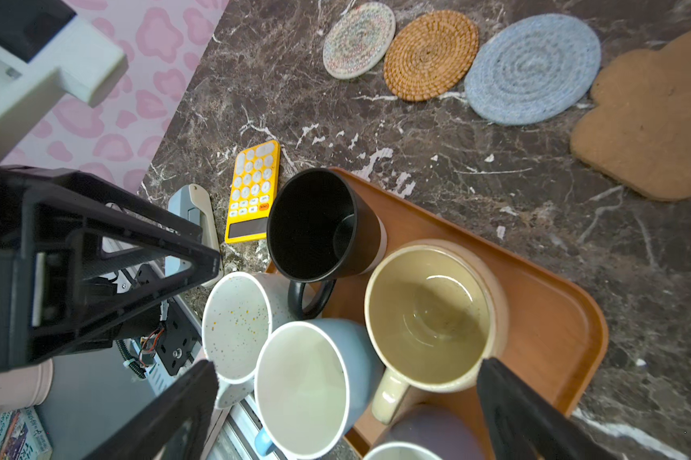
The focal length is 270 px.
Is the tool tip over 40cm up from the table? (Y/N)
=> N
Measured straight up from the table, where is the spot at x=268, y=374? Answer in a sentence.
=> It's 9.9cm up.
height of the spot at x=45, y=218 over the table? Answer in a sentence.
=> Its height is 24.3cm.
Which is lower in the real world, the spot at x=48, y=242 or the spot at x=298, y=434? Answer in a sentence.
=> The spot at x=298, y=434 is lower.
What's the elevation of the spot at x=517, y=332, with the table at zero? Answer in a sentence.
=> Its height is 0.0cm.
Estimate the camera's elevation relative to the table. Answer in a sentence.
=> It's 28.0cm up.
